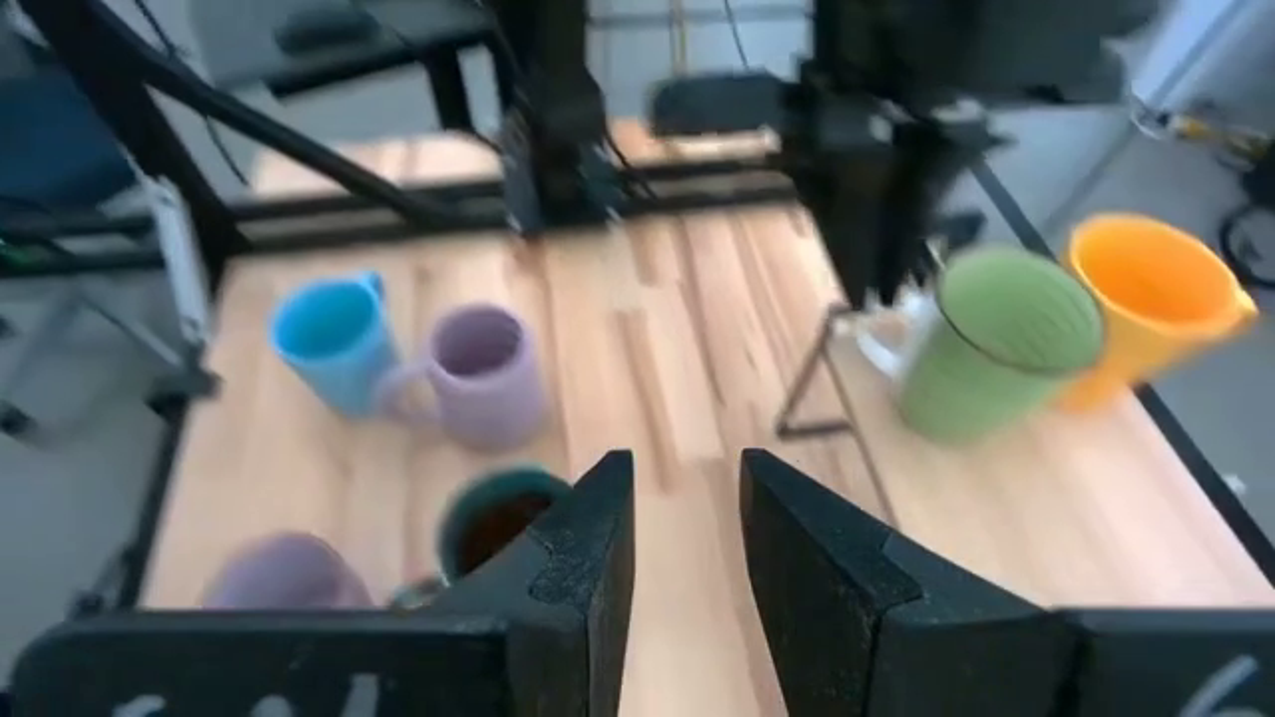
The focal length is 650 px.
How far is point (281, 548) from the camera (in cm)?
41.5
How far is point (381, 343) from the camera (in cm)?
53.8
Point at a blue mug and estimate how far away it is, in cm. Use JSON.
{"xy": [329, 327], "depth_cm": 56.5}
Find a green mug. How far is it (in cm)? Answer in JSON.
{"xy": [1007, 337], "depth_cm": 38.0}
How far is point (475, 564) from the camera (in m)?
0.452
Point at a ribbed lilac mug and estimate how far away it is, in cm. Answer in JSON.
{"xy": [475, 361], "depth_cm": 54.6}
